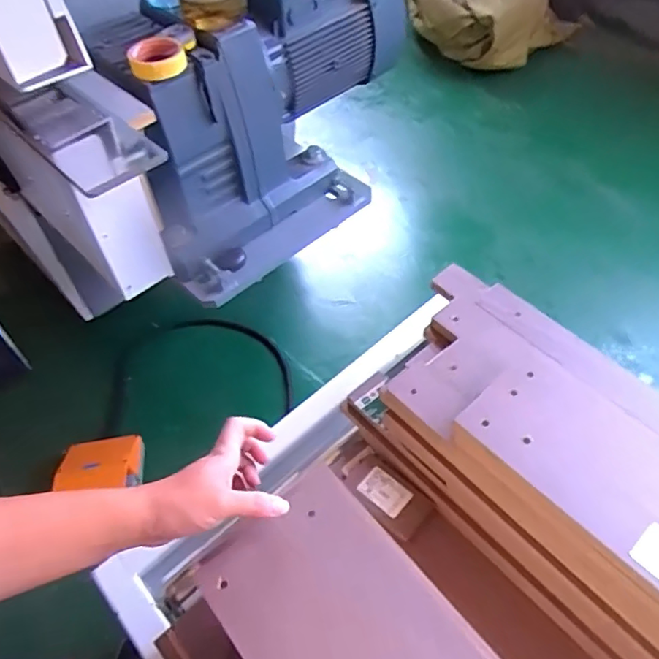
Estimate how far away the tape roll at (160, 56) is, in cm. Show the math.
Endpoints: (126, 58), (187, 58)
Real size ≈ 10.0 cm
Size in pixels = 187 − 126 = 61 px
Focal length ≈ 570 px
Depth = focal length × real size ÷ size in pixels = 570 × 10.0 ÷ 61 = 93.4 cm
